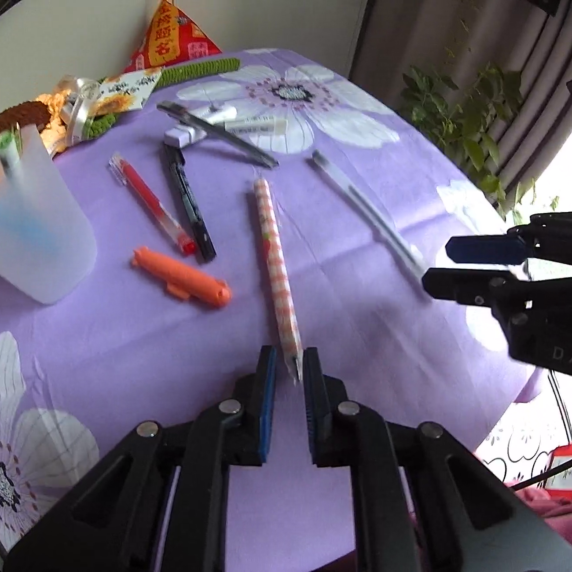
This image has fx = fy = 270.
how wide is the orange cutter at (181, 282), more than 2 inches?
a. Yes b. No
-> b. No
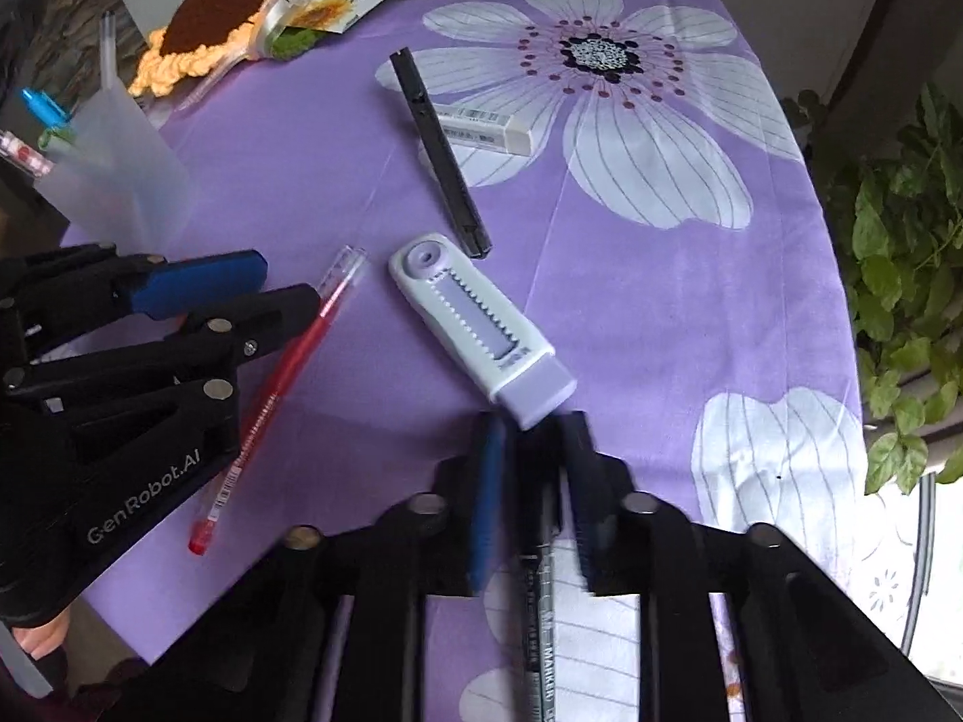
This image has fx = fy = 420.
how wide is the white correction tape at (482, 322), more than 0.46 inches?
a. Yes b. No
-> a. Yes
